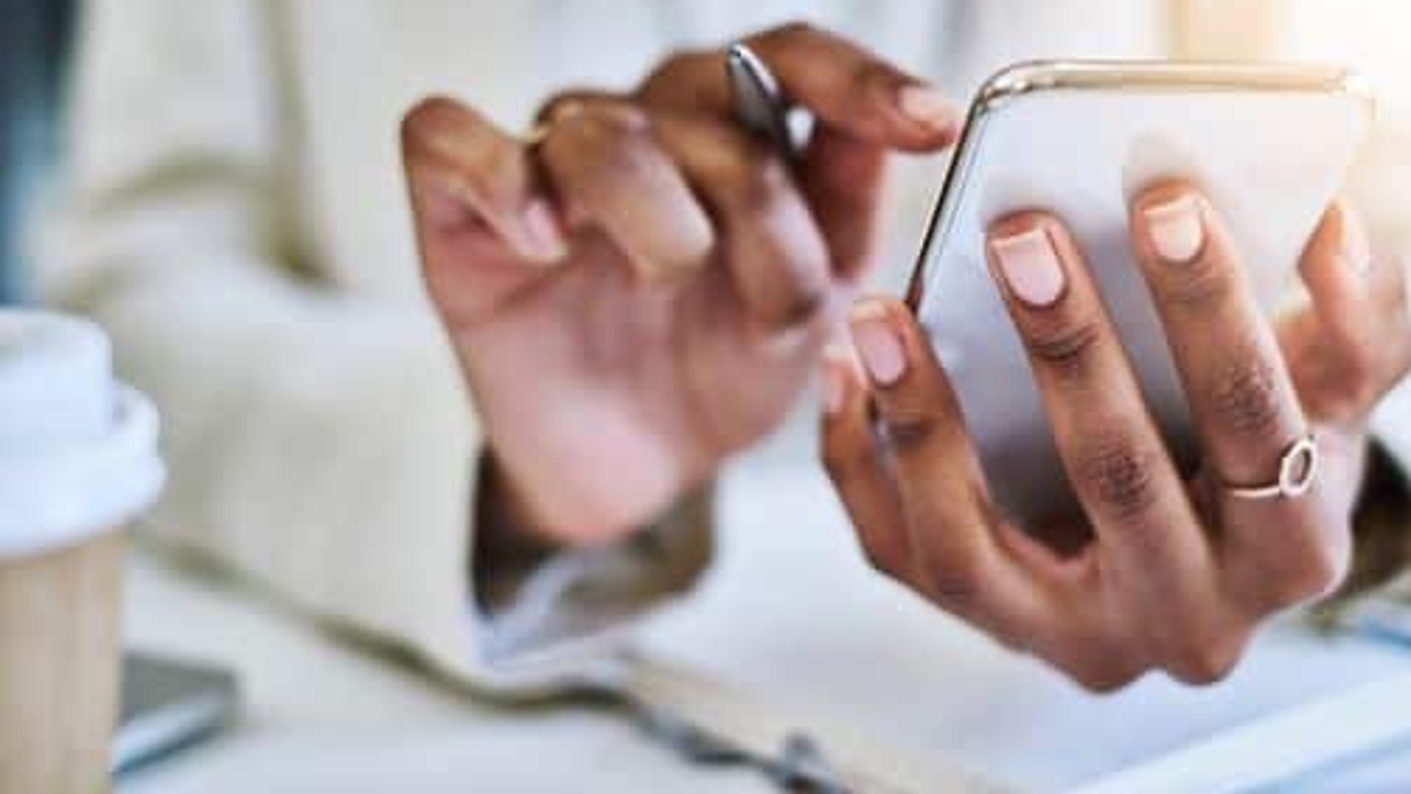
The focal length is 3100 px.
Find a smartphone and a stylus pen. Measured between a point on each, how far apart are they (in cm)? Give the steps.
Smartphone: pixel (1095, 186), depth ≈ 57.2 cm
Stylus pen: pixel (761, 102), depth ≈ 65.9 cm
Offset in the image plane ≈ 6.7 cm
Depth offset = 65.9 - 57.2 = 8.7 cm
Total distance = √(offset in the image plane² + depth offset²) = √(6.7² + 8.7²) = 11.0 cm
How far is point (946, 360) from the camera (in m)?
0.619
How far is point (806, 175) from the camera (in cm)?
69.9
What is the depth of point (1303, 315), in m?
0.627
